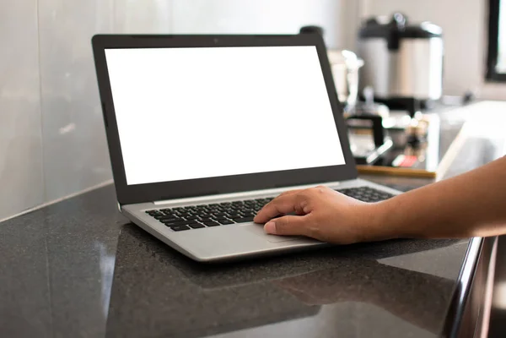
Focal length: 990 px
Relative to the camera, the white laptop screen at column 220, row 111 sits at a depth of one hundred forty-six centimetres.
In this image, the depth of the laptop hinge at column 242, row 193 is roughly one hundred forty-three centimetres.
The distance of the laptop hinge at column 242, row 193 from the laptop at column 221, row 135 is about nine centimetres.
